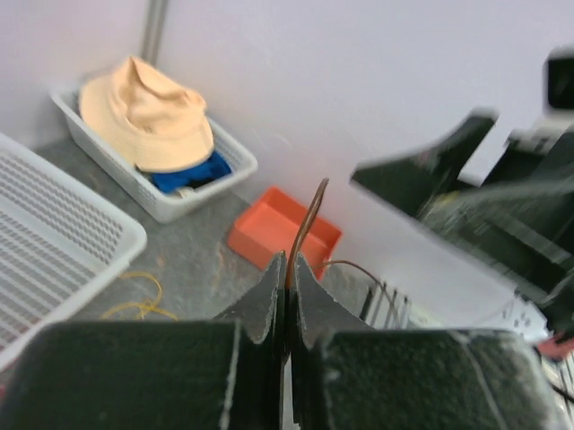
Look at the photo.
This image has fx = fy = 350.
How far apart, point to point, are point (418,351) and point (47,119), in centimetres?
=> 82.9 cm
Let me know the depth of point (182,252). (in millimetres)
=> 645 mm
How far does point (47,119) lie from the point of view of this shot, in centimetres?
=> 67.2 cm
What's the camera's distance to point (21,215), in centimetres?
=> 54.7 cm
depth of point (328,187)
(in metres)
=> 0.770 m
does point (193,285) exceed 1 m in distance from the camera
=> nope
